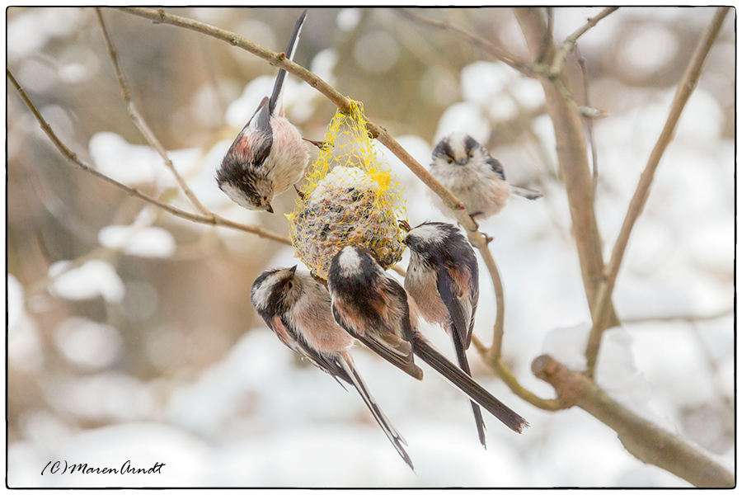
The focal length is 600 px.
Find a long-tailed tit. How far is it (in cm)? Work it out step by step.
Pixel: (446, 288)
Edge pixels: (428, 222), (486, 446)
Apparent size = sqrt((486 - 428)**2 + (446 - 222)**2) = 231 px
Actual size ~ 13.0 cm
Distance from the camera = focal length * actual size / apparent size = 600 * 13.0 / 231 = 33.8 cm
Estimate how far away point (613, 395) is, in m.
0.498
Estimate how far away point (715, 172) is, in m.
0.487
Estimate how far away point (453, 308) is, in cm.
33.5
